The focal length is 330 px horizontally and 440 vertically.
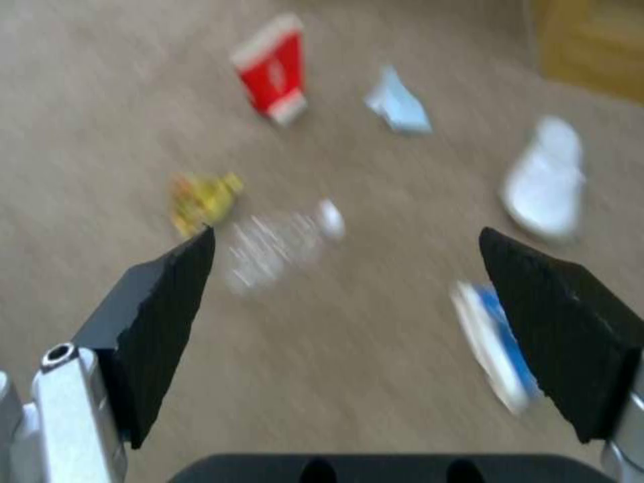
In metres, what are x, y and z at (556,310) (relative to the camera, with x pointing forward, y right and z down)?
(0.087, 0.064, 0.015)

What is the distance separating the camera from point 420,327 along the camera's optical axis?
41.1 cm

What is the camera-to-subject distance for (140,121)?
1.919 feet

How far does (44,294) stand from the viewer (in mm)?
410

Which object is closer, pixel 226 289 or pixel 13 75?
pixel 226 289

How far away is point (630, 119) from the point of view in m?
0.66

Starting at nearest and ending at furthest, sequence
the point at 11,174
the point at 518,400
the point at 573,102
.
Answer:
the point at 518,400
the point at 11,174
the point at 573,102

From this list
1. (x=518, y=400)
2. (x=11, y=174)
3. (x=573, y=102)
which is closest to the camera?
(x=518, y=400)

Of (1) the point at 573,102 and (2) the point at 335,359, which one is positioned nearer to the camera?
(2) the point at 335,359

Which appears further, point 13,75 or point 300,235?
point 13,75

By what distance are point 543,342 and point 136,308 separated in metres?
0.11

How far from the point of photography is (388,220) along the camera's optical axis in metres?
0.49

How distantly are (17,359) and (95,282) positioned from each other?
0.320 ft

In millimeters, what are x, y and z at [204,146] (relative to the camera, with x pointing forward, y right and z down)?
(559, -204, -122)

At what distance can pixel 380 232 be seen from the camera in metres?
0.48

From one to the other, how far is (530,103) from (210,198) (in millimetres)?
655

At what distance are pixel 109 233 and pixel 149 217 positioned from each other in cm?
5.5

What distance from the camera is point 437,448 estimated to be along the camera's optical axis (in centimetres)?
34.1

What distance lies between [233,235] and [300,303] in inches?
5.14

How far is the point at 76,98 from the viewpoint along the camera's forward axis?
0.61 meters

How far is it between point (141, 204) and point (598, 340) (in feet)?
1.77

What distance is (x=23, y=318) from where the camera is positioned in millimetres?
393

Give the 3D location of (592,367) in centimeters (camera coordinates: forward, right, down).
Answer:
(7.6, 6.5, 2.3)
